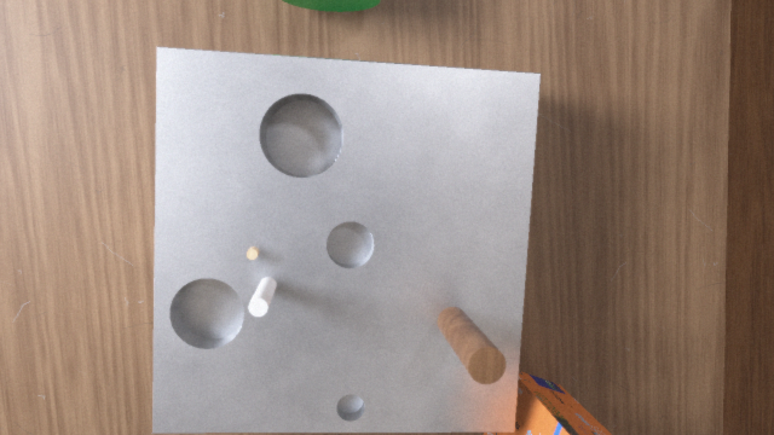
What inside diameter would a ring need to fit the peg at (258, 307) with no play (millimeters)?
6
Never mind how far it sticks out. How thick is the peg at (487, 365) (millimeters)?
13
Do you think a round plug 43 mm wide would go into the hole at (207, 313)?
no
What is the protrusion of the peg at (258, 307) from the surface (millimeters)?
36
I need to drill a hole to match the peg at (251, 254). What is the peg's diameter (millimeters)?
4
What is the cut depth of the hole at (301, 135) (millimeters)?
27
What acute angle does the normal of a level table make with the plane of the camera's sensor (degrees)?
82
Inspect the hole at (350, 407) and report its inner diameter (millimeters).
12
